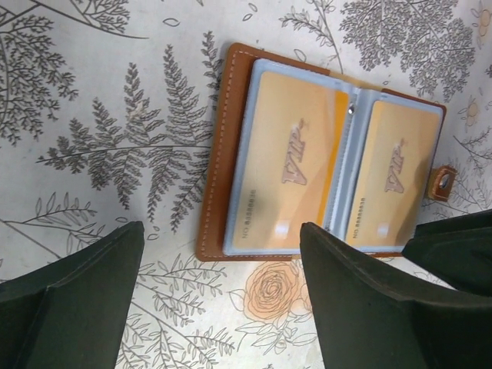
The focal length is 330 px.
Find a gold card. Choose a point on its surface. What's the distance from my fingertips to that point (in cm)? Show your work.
Where the fingertips would meet: at (222, 229), depth: about 14.9 cm
Gold card: at (403, 128), depth: about 19.5 cm
Ahead = object depth - fingertip depth = 19.5 - 14.9 = 4.6 cm
Right of the fingertips: about 10.7 cm
Down from the fingertips: about -5.4 cm
Distance = sqrt(ahead^2 + right^2 + down^2) = sqrt(4.6^2 + 10.7^2 + (-5.4)^2) = 12.8 cm
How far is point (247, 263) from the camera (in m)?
0.180
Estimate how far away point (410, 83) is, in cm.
20.4
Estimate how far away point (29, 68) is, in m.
0.122
